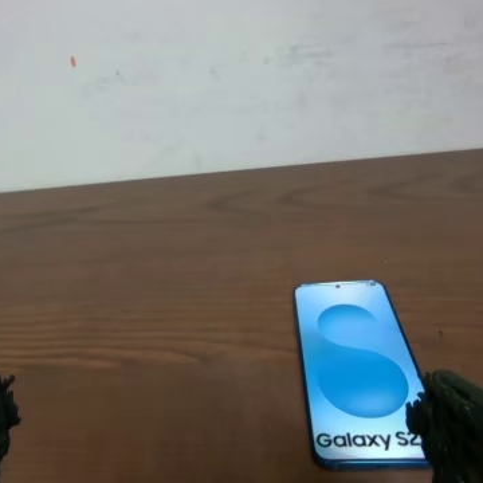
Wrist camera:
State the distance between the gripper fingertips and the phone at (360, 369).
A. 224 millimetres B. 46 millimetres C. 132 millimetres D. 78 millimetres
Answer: A. 224 millimetres
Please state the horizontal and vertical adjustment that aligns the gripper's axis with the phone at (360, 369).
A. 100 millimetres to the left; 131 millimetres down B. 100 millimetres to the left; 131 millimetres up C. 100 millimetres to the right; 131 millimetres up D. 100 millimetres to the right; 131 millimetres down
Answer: D. 100 millimetres to the right; 131 millimetres down
